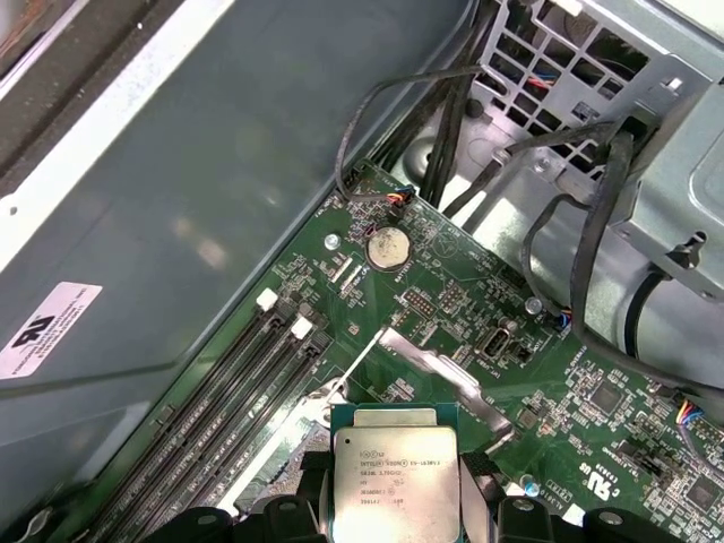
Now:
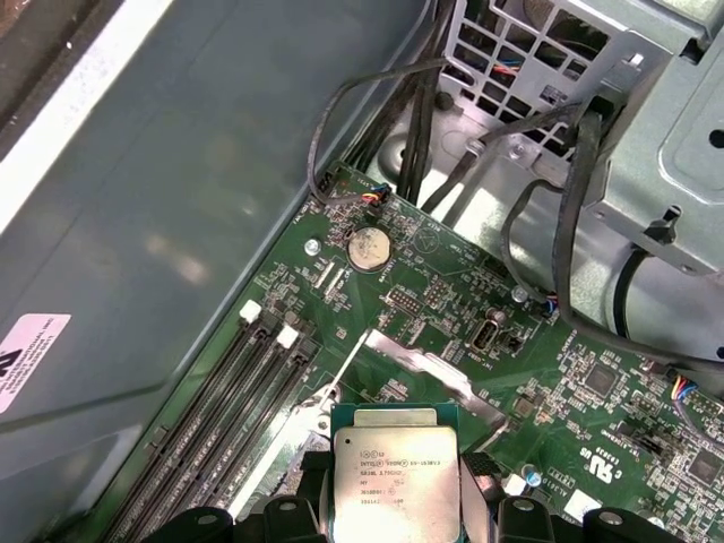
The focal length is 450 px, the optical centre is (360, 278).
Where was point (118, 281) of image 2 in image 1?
[149, 257]
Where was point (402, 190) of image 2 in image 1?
[424, 193]
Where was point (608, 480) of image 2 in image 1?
[605, 497]
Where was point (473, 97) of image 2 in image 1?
[504, 107]
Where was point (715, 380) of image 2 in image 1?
[719, 408]
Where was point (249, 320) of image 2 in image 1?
[264, 308]
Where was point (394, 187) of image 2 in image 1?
[417, 189]
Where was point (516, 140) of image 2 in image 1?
[542, 154]
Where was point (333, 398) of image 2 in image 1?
[340, 392]
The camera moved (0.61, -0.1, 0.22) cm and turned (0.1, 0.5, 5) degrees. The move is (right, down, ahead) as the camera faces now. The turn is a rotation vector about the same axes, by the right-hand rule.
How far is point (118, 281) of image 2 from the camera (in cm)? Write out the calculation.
Same point in image 1: (149, 257)
Lens distortion: small
With the camera's turn undone = (149, 257) rotated by (-0.1, -0.5, -5) degrees = (143, 276)
Shift in x = 143 - 118 = 25 px
Pixels from centre = 143 - 360 = -217 px
Depth = (focal length * move right - pixels from centre * move ahead) / shift = (450 * 0.61 - (-217) * 0.22) / 25 = (274.5 - (-47.74)) / 25 = 322.24 / 25 = 12.9 cm
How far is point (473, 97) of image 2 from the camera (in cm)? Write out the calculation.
Same point in image 1: (504, 107)
Lens distortion: small
With the camera's turn undone = (504, 107) rotated by (-0.1, -0.5, -5) degrees = (484, 97)
Shift in x = 484 - 473 = 11 px
Pixels from centre = 484 - 360 = 124 px
Depth = (focal length * move right - pixels from centre * move ahead) / shift = (450 * 0.61 - 124 * 0.22) / 11 = (274.5 - 27.28) / 11 = 247.22 / 11 = 22.5 cm
